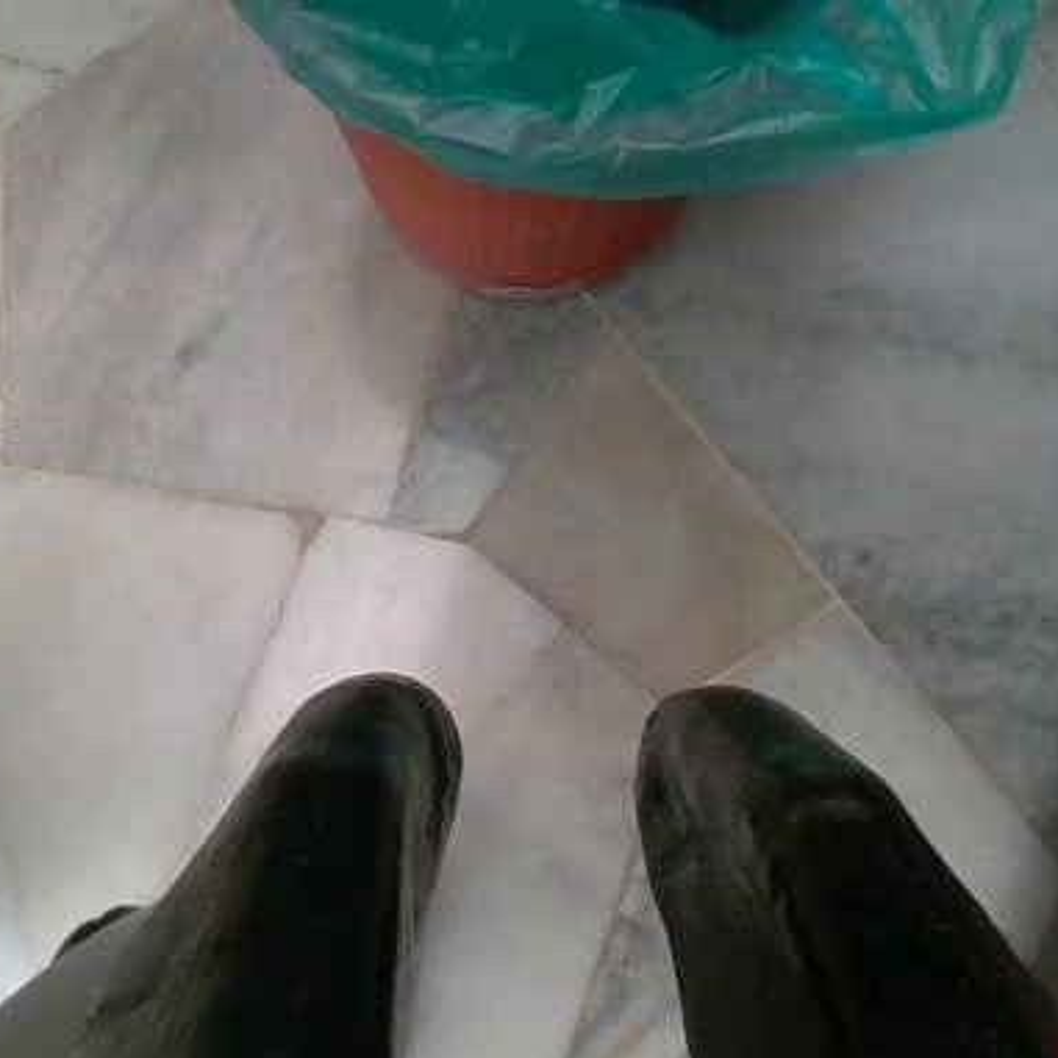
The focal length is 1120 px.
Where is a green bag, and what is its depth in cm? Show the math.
Location: (628, 73)
Opposite edges: (320, 99), (1006, 99)
Size in the image = 1006 − 320 = 686 px
Real size ≈ 22.6 cm
Depth = focal length × real size / size in the image = 1120 × 22.6 / 686 = 36.9 cm
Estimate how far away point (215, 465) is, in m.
0.64
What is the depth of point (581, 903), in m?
0.63
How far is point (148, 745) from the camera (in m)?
0.63
